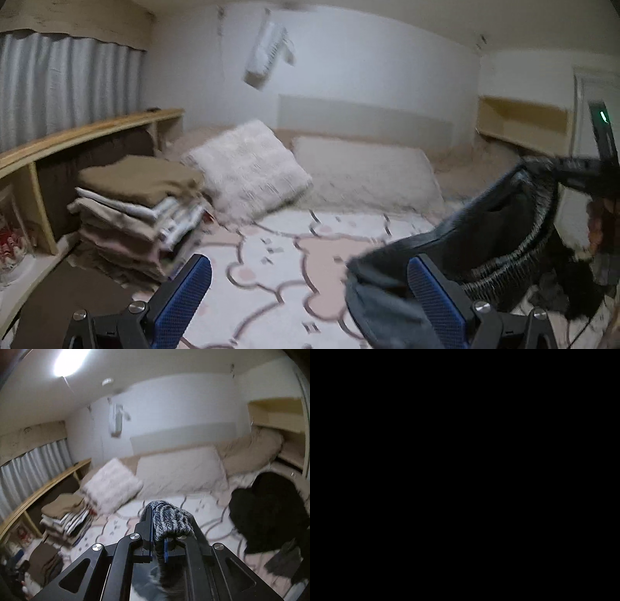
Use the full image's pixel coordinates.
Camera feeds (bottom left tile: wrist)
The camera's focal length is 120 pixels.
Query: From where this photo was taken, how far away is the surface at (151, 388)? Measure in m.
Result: The distance between the lens and the surface at (151, 388) is 1.008m.
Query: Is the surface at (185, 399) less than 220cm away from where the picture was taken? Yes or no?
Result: yes
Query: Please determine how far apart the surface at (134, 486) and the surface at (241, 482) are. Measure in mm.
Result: As the crow flies, the surface at (134, 486) to the surface at (241, 482) is 778mm.
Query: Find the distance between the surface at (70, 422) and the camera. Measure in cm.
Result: The z-distance from the camera to the surface at (70, 422) is 119.8cm.
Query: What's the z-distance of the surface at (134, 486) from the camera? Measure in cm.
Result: In camera coordinates, the surface at (134, 486) has a depth of 86.1cm.
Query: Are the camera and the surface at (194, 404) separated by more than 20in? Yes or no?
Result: yes
